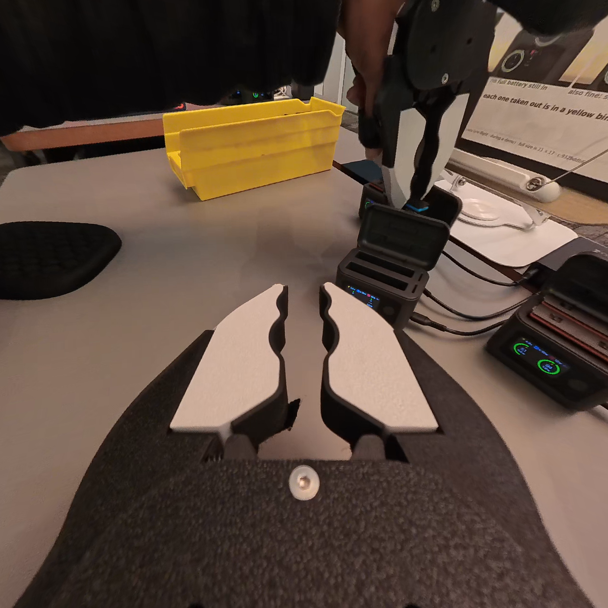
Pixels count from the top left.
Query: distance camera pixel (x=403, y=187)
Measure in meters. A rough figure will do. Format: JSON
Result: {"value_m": 0.24}
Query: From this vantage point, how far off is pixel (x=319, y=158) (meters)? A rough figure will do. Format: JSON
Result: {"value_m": 0.48}
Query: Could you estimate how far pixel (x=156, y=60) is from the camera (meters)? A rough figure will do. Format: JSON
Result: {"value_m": 0.19}
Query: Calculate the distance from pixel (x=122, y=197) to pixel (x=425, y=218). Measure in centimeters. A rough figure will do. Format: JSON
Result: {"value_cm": 47}
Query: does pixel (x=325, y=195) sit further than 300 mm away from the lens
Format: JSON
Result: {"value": true}
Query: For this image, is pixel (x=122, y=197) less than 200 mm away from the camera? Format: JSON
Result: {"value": false}
